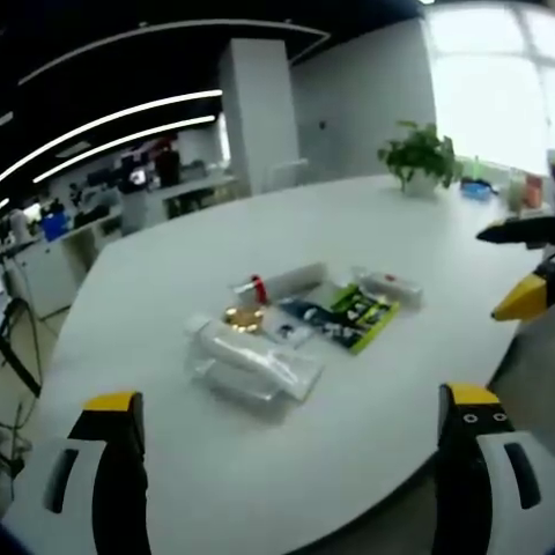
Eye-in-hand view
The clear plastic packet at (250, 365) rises 3 cm from the tabletop.
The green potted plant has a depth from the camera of 82 cm.
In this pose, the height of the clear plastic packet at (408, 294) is 3 cm.
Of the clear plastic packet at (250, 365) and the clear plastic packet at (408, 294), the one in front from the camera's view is the clear plastic packet at (250, 365).
